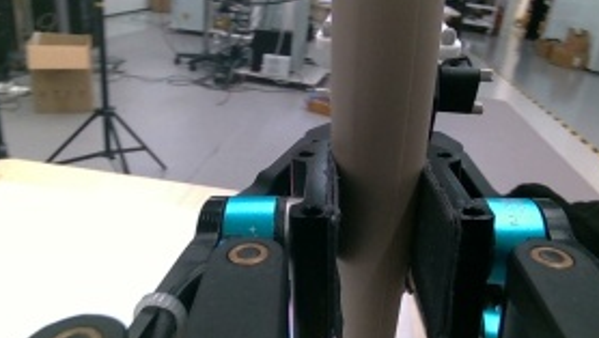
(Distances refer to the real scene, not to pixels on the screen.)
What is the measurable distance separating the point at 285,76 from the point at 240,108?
65.4 cm

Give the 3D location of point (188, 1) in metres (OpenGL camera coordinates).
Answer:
(-0.936, 1.428, -3.987)

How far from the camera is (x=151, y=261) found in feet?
1.571

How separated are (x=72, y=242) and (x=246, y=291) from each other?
49.3 cm

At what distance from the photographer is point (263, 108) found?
10.023 feet

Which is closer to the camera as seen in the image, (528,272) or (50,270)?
(528,272)

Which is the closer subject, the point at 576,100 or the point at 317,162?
the point at 317,162

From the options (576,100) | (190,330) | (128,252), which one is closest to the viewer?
(190,330)

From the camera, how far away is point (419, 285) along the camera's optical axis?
0.092 meters

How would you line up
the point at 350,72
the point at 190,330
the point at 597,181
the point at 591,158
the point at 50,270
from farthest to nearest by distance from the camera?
the point at 591,158, the point at 597,181, the point at 50,270, the point at 350,72, the point at 190,330

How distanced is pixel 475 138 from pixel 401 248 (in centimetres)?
327.2

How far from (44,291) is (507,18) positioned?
5.378m

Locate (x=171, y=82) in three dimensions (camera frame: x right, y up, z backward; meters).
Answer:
(-0.908, 0.616, -3.374)

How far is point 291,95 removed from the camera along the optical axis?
3.402 meters

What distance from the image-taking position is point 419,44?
0.078 m

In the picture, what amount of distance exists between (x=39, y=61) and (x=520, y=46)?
4.539 metres

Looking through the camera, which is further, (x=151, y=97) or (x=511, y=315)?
(x=151, y=97)

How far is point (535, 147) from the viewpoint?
10.151ft

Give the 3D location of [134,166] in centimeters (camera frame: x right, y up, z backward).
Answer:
(-71.1, 1.1, -206.8)

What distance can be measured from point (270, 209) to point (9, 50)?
3445 mm

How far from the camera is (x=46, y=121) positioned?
2.447 m

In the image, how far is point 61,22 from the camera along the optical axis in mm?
3184

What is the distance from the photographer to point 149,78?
3414 mm
